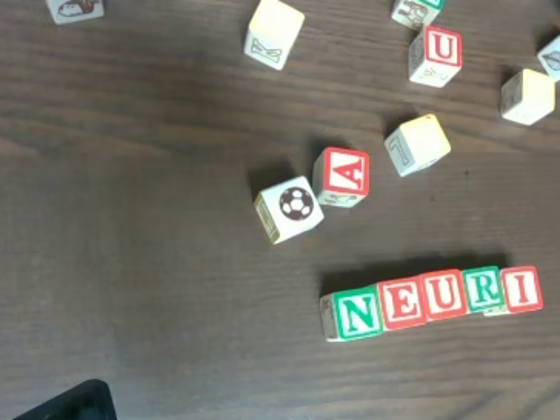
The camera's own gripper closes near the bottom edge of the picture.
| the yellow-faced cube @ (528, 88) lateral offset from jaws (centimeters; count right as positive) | +13.5 |
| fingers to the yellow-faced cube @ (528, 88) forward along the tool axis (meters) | 0.325 |
